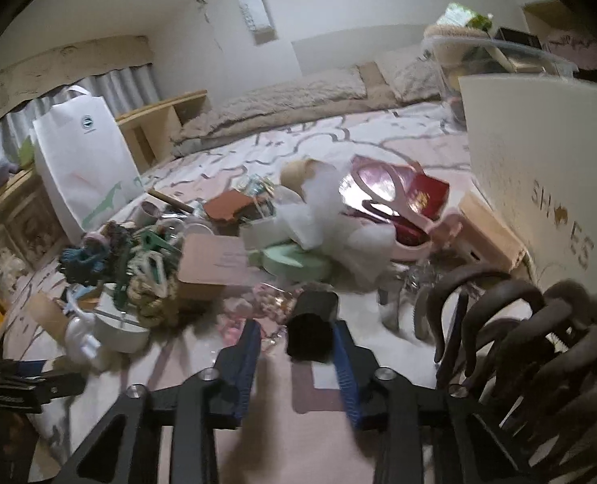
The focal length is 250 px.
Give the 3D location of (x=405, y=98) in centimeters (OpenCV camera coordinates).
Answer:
(35.9, -49.7, 69.0)

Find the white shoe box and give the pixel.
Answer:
(537, 156)

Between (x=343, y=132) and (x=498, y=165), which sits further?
(x=343, y=132)

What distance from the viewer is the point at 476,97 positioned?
0.146 metres

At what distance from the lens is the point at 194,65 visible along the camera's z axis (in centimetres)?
112.6

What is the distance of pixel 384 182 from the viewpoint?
0.552 ft

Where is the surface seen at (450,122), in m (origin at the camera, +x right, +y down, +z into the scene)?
(0.340, -0.277, 0.440)

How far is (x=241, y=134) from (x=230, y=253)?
83.5 centimetres

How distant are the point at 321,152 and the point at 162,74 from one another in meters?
1.503

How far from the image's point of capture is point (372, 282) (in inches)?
5.74

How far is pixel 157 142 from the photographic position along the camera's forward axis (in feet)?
3.585

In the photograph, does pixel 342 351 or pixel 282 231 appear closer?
pixel 342 351

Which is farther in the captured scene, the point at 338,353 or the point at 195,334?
the point at 195,334

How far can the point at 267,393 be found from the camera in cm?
10.4

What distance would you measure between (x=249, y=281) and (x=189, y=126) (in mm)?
1118

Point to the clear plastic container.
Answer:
(496, 55)

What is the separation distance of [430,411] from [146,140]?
1498mm

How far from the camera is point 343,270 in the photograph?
0.163 m

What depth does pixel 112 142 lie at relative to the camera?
1.718ft
